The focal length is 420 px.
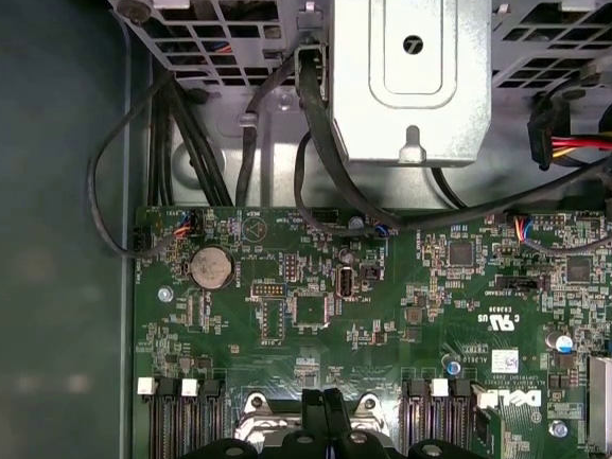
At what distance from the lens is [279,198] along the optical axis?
222mm

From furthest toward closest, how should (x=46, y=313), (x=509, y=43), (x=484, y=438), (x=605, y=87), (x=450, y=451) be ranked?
(x=605, y=87), (x=484, y=438), (x=509, y=43), (x=46, y=313), (x=450, y=451)

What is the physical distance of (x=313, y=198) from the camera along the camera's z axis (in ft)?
0.723

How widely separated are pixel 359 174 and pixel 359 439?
14.2cm

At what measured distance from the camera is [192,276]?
203mm

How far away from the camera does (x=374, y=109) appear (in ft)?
0.417

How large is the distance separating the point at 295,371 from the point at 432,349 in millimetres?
68

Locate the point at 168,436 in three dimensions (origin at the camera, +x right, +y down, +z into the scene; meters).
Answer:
(-0.068, 0.102, 0.204)

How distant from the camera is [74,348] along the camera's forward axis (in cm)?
16.1

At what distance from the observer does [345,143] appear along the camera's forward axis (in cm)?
12.7

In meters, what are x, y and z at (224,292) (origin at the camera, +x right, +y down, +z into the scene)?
(-0.041, 0.031, 0.208)

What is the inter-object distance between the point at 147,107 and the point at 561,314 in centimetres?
23.6

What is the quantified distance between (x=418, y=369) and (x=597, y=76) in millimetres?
158

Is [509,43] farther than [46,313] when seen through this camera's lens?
Yes

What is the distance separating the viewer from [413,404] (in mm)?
202

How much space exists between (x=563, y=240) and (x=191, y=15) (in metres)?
0.196

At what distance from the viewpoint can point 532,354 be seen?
0.679ft

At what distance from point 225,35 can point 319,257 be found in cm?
10.7

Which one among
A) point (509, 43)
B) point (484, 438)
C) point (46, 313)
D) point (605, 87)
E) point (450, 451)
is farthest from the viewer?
point (605, 87)

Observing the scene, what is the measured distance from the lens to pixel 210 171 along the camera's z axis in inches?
8.65

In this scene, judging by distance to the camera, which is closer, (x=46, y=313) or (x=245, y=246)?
(x=46, y=313)

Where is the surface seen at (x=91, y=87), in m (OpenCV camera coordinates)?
(-0.089, -0.059, 0.171)

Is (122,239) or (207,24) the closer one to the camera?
(207,24)
